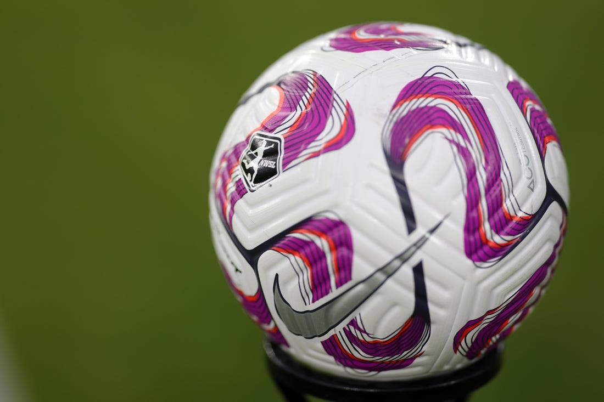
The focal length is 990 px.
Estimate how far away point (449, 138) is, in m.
0.58
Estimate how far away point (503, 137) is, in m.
0.59
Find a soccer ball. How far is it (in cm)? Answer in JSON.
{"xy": [388, 201], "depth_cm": 57.4}
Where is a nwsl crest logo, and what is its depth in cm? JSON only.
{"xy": [261, 160], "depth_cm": 60.1}
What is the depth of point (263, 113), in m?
0.62
